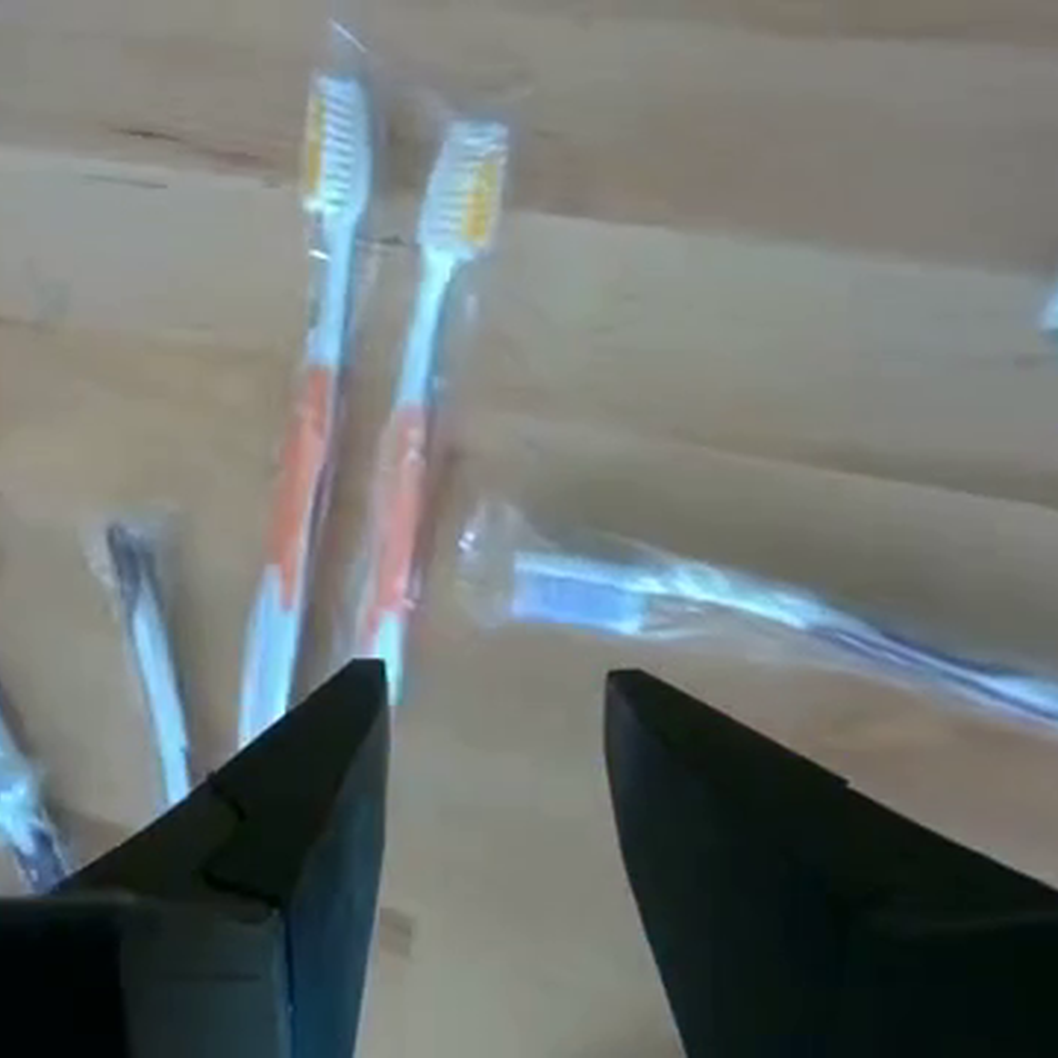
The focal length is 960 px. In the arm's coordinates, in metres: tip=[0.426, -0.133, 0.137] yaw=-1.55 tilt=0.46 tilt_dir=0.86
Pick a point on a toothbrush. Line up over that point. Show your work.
Toothbrush: pixel (339, 148)
Where the gripper would land: (635, 597)
Offset right in the picture ≈ -0.070 m
Offset up in the picture ≈ 0.108 m
Picture right, in the arm's axes = (cos(yaw), sin(yaw)) = (cos(-1.55), sin(-1.55)) = (0.021, -1.000)
Picture up, in the arm's axes = (-sin(yaw), cos(yaw)) = (1.000, 0.021)
Move = offset right · picture right + offset up · picture up = -0.070 · (0.021, -1.000) + 0.108 · (1.000, 0.021) = (0.107, 0.072) m
New position = tip + move = (0.426, -0.133) + (0.107, 0.072) = (0.533, -0.061) m
Distance to move = √(0.107² + 0.072²) = 0.129 m
Lined up before the move (within 0.02 m)? 0.129 ≥ 0.02, so no
